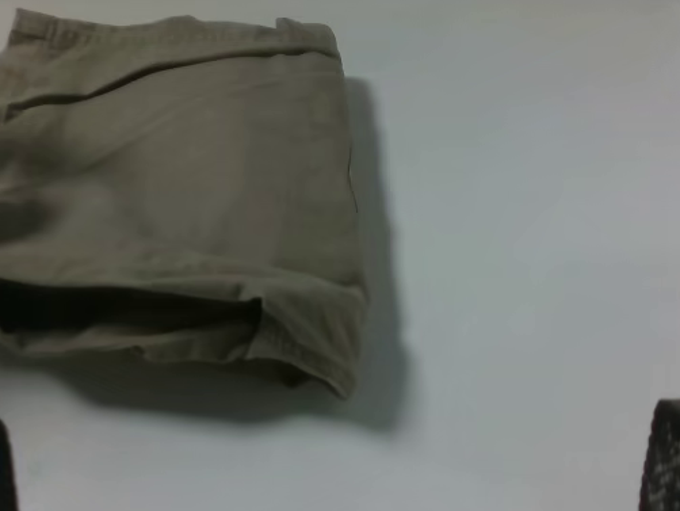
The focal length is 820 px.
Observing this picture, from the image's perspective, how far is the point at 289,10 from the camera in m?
0.646

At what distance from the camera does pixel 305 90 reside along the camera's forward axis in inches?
19.90

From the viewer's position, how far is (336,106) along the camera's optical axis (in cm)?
50.2

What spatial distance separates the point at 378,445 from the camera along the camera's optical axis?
16.19 inches

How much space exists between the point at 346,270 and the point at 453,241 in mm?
100

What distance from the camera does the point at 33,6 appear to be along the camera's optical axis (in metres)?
0.636

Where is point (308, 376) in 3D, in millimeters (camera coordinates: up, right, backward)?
(-63, -17, -431)

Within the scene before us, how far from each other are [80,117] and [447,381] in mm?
268

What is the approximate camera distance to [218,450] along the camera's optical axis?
40.6 centimetres

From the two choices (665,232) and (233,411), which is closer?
(233,411)

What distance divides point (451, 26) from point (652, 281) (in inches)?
10.30

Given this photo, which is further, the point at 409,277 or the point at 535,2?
the point at 535,2

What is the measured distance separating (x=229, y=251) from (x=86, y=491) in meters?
0.133

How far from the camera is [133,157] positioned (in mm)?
471

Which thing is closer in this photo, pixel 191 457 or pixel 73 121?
pixel 191 457

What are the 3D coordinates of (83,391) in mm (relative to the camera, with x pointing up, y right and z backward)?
(-70, -133, -424)

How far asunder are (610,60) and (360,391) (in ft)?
1.121

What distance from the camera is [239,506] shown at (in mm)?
388

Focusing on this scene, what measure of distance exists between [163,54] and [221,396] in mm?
228

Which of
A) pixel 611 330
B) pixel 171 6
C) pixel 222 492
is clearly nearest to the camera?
pixel 222 492

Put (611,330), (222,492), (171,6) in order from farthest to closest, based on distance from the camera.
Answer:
1. (171,6)
2. (611,330)
3. (222,492)

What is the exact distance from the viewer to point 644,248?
0.503m

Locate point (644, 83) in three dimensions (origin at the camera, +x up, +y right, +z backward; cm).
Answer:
(12.3, 21.7, -60.4)
